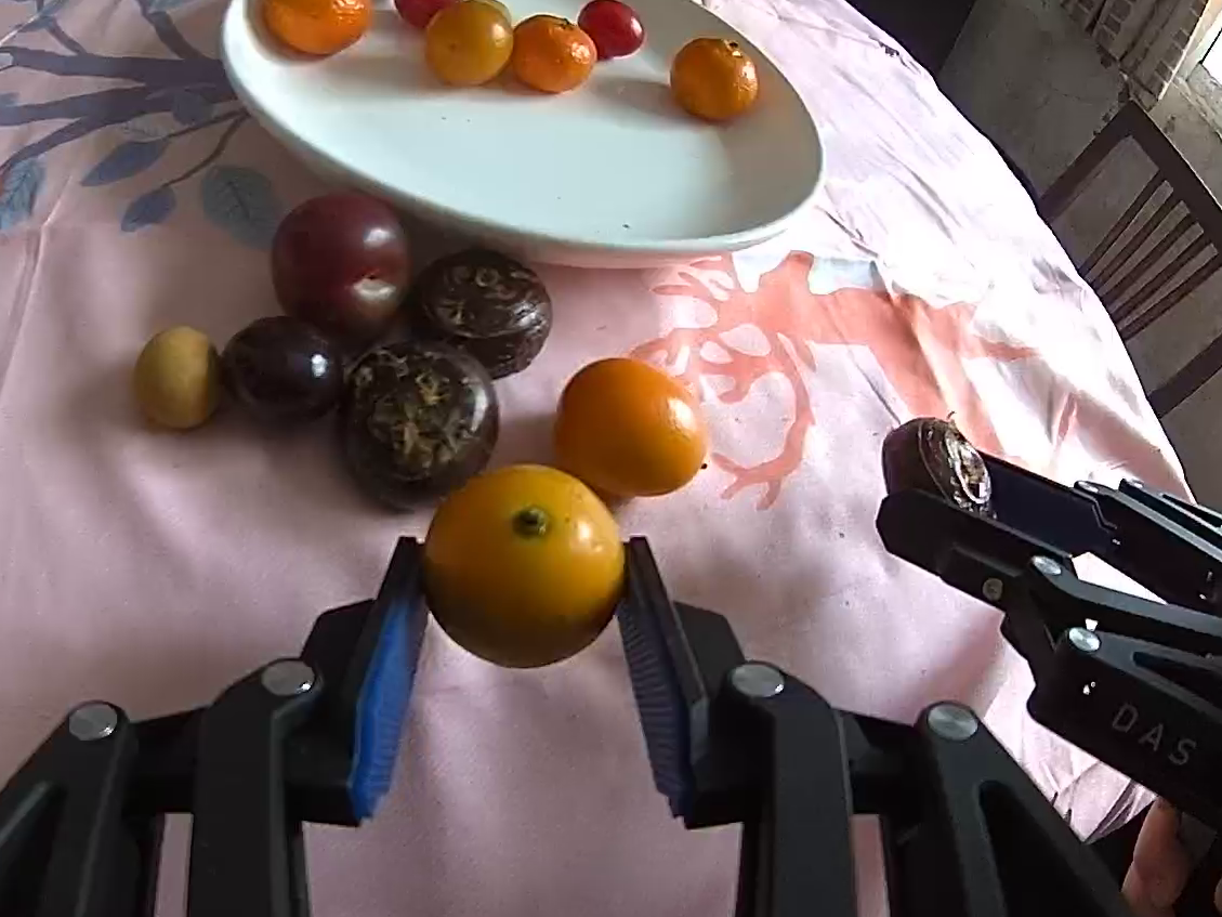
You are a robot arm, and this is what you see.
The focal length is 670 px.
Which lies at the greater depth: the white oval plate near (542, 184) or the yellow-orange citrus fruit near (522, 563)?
The white oval plate.
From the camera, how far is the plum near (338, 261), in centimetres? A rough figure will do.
16 cm.
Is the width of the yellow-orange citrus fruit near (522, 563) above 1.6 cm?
Yes.
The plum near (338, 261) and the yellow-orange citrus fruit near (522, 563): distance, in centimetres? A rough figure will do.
10 cm.
